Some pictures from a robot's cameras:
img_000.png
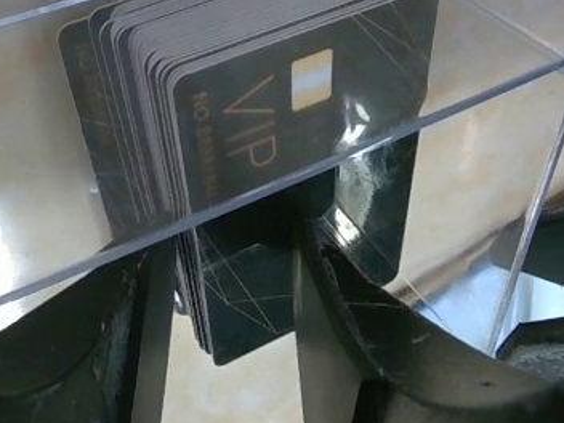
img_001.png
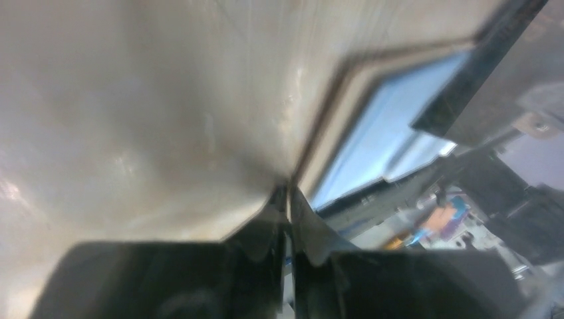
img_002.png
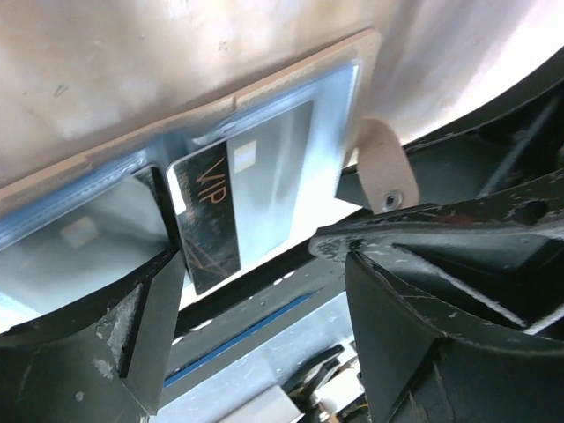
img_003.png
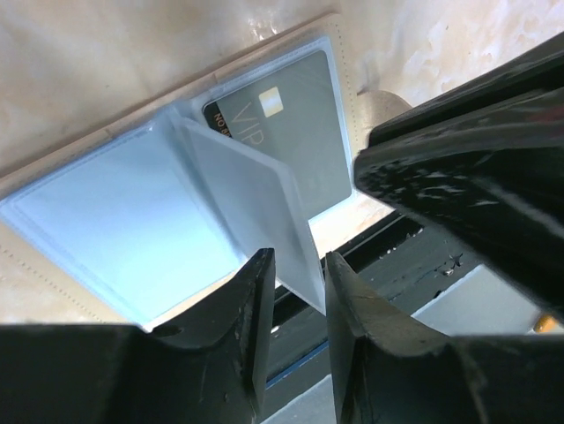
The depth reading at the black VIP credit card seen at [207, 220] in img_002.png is 14.1 centimeters.
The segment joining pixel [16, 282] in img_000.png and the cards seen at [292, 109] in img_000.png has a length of 8.4 centimeters.
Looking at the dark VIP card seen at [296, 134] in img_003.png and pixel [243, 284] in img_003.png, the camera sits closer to pixel [243, 284] in img_003.png.
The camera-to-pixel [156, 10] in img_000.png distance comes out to 12.4 centimeters.
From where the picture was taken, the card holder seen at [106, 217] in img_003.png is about 15.8 centimeters away.
